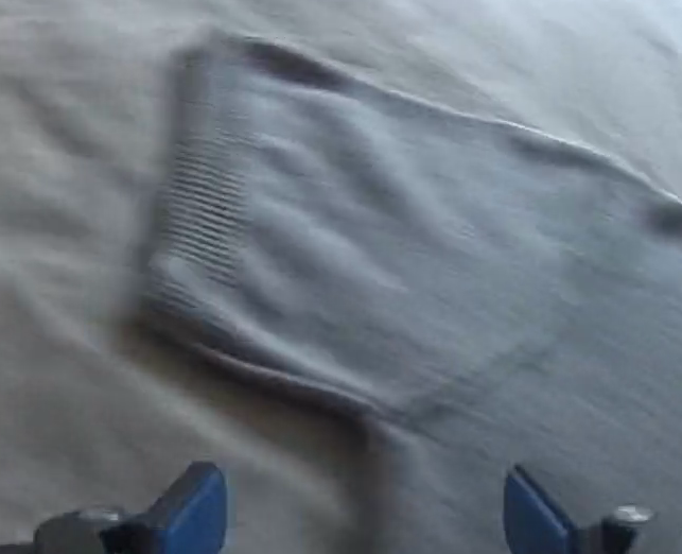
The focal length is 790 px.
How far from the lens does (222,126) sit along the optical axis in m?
0.251

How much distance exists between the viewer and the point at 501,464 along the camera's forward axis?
209mm

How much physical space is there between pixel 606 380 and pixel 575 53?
27.0 cm

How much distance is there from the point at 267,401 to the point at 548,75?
0.292 metres

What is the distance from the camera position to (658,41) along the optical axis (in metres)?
0.573

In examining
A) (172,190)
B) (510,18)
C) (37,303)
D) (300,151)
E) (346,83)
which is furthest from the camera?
(510,18)

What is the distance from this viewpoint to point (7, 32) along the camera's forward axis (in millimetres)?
234

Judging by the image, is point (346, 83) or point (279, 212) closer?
point (279, 212)

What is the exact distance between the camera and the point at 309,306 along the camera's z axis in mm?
216

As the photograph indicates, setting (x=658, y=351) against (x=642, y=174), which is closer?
(x=658, y=351)

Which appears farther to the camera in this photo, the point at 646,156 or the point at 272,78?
the point at 646,156

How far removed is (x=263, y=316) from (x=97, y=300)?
0.044 meters

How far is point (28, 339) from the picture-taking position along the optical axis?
0.170m

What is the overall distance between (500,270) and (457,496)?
0.312 ft

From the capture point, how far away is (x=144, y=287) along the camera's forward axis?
0.195 meters

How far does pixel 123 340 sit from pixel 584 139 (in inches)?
10.79

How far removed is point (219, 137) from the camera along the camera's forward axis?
9.69 inches

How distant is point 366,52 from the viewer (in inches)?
12.96

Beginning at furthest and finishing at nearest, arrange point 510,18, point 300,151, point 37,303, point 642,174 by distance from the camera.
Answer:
point 510,18 → point 642,174 → point 300,151 → point 37,303

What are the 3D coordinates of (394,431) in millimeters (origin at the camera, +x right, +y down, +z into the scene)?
(13, 39, 200)

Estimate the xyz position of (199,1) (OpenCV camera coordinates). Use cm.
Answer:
(-5.6, -10.8, 29.6)

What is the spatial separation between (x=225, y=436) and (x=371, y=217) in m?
0.101

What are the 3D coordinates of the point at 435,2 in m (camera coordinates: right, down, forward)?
(0.050, -0.146, 0.404)
